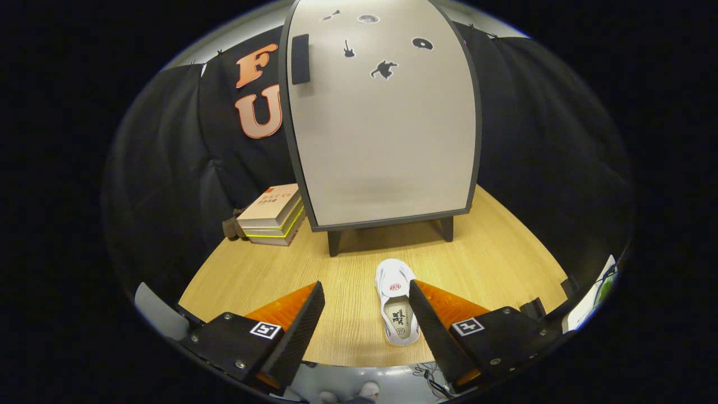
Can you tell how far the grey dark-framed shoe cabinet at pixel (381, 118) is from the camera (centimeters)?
26.3 centimeters
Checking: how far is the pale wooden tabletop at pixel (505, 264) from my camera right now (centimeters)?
33.9 centimeters
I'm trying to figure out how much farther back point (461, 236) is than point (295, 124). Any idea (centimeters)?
20.5 centimeters
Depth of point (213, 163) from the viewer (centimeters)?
73.7 centimeters
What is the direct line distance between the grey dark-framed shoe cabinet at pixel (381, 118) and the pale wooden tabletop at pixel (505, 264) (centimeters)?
46.4 centimeters
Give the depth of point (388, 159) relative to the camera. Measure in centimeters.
30.9 centimeters
